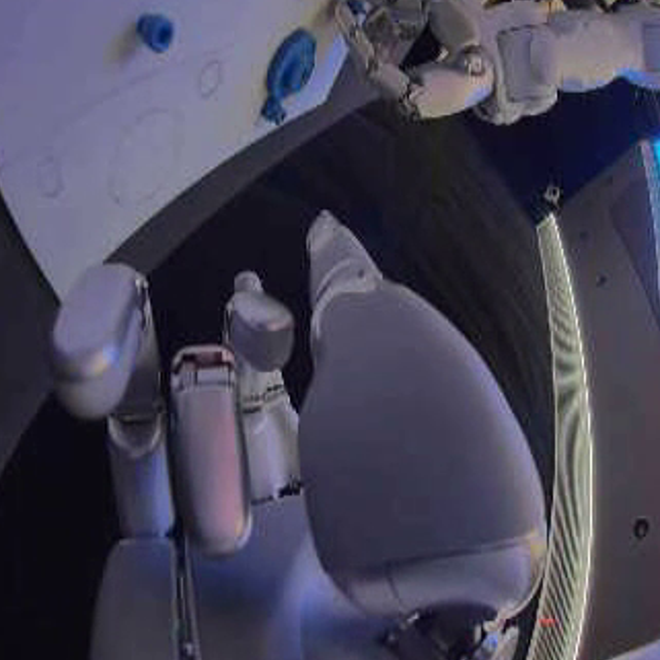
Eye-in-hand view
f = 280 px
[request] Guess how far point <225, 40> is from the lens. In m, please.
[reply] Roughly 0.154 meters from the viewpoint.
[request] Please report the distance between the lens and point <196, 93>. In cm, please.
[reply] I'd say 16.8 centimeters.
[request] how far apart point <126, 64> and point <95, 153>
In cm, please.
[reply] Roughly 4.7 centimeters.
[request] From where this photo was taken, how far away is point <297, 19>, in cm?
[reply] Approximately 19.9 centimeters.
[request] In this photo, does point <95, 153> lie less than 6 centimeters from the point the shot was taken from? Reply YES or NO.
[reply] NO.
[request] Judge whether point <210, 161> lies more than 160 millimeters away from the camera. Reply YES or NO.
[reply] YES.
